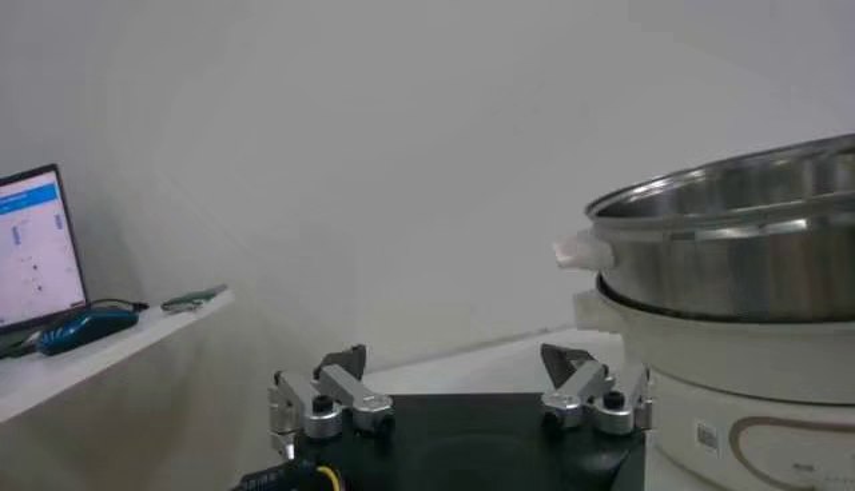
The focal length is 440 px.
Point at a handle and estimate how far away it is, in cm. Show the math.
Pixel: (583, 252)
Edges: (555, 250), (612, 250)
Size in pixels = 612 - 555 = 57 px
True size: about 5.1 cm
Depth = focal length * true size / size in pixels = 440 * 5.1 / 57 = 39.4 cm
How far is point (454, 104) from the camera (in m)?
0.673
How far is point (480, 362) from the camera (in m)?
0.678
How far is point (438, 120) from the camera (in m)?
0.681
